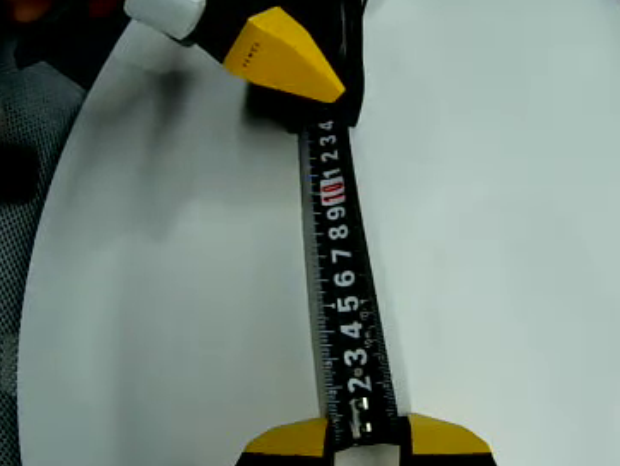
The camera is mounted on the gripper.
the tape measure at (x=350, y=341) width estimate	0.9 in
